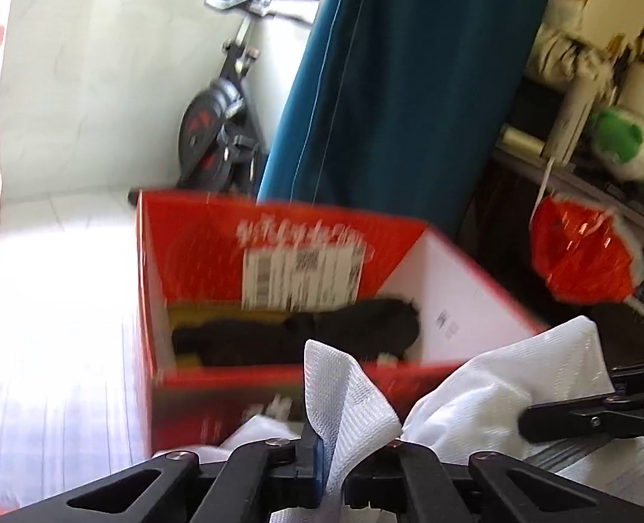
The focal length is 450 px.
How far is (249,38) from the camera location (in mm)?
1622

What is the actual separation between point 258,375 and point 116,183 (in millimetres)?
1990

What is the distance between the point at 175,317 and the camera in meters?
0.411

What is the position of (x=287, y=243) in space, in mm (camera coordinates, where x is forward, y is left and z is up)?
(439, 34, 17)

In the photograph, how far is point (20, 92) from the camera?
1417 mm

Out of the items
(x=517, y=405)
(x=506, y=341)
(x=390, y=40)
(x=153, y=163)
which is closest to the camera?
(x=517, y=405)

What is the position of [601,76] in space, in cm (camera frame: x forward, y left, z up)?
(62.8, -48.3, 34.3)

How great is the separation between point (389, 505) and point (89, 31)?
78.42 inches

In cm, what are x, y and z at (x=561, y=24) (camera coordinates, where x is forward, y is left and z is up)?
(67.6, -44.5, 46.8)

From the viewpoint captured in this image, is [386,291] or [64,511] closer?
[64,511]

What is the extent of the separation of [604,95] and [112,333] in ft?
2.980

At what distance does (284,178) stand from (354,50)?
0.191 metres

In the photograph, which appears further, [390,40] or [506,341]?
[390,40]

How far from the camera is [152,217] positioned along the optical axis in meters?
0.376

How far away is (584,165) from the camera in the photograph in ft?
2.098

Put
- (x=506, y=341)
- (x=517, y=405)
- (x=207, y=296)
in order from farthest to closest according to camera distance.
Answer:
1. (x=207, y=296)
2. (x=506, y=341)
3. (x=517, y=405)

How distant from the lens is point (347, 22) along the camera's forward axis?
46.4cm

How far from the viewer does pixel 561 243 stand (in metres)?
0.497

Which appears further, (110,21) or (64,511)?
(110,21)

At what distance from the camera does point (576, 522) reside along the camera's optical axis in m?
0.055

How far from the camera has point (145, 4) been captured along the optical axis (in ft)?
5.224

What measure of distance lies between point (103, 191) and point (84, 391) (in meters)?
1.809

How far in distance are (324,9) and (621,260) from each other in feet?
1.590
